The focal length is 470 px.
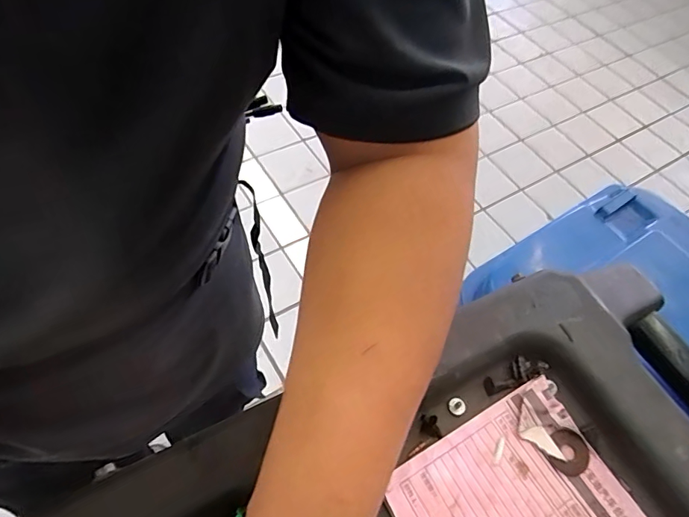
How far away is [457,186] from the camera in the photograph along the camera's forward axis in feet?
0.881

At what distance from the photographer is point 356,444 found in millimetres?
219

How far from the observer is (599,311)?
1.174 feet

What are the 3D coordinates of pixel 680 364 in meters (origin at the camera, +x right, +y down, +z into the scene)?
(0.280, 0.089, 0.375)

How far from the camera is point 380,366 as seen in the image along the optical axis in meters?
0.232

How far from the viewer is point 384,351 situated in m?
0.234

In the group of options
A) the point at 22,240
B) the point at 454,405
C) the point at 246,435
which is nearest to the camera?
the point at 22,240

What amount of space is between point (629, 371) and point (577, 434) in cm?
6.0

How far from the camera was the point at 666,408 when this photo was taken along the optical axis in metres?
0.316

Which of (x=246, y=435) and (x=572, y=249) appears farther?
(x=572, y=249)

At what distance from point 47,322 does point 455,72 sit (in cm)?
25.7

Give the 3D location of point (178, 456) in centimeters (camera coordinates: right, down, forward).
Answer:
(-9.7, 11.5, 27.8)

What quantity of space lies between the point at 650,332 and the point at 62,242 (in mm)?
436

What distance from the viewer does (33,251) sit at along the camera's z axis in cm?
23.1

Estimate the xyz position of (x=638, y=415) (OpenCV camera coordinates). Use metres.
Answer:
(0.204, 0.109, 0.313)

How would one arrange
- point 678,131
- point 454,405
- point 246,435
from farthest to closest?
1. point 678,131
2. point 454,405
3. point 246,435

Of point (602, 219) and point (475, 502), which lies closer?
point (475, 502)

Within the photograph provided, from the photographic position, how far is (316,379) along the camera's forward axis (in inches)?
9.09

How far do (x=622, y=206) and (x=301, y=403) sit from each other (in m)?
0.777

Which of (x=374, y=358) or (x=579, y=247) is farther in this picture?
(x=579, y=247)

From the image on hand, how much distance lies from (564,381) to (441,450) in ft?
0.348

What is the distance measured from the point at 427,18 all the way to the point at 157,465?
285 mm

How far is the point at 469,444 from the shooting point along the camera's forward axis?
315mm
